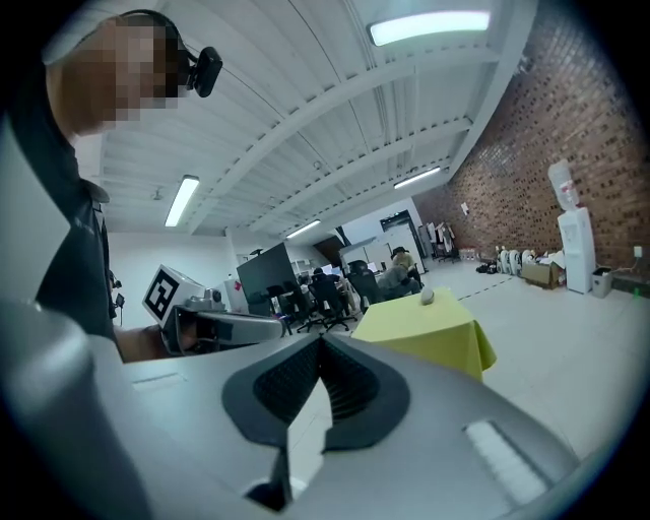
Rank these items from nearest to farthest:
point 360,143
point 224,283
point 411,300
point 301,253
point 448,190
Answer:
point 411,300 < point 360,143 < point 224,283 < point 448,190 < point 301,253

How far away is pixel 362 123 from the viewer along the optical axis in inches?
68.22

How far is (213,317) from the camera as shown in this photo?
153mm

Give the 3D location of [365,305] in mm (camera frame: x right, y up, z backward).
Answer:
(560, -666, -2078)

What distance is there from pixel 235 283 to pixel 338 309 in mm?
2039

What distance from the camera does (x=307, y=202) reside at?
3.754m

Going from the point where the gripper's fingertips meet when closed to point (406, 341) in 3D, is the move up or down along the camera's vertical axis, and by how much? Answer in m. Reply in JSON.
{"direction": "down", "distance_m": 0.322}

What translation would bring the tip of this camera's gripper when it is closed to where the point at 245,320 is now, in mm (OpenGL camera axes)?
(-88, -21, -56)

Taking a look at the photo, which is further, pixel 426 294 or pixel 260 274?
pixel 260 274

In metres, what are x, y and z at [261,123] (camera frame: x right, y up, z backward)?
(-0.728, 1.536, -1.336)

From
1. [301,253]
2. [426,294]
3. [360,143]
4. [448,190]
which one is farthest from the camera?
[301,253]

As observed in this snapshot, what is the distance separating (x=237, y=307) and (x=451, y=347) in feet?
9.829

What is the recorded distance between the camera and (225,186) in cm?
191.7

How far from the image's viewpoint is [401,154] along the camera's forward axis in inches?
105.27

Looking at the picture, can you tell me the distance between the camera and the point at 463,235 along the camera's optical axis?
3.657 m

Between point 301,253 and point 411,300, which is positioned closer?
point 411,300

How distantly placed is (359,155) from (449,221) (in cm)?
418.7

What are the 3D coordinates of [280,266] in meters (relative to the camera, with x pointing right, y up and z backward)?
(-0.644, -0.123, -2.158)

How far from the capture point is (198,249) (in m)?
2.752

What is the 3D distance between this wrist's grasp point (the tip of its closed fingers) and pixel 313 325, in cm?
345.2

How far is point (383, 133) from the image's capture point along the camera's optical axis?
6.552 feet

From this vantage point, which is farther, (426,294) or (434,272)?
(434,272)

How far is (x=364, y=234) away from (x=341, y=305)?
364.4cm

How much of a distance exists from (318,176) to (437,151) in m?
2.932

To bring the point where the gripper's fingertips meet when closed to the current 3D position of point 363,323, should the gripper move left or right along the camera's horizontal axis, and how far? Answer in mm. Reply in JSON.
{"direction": "right", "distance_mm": 248}

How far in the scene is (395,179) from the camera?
12.059 ft

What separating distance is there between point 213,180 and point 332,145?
6.201 ft
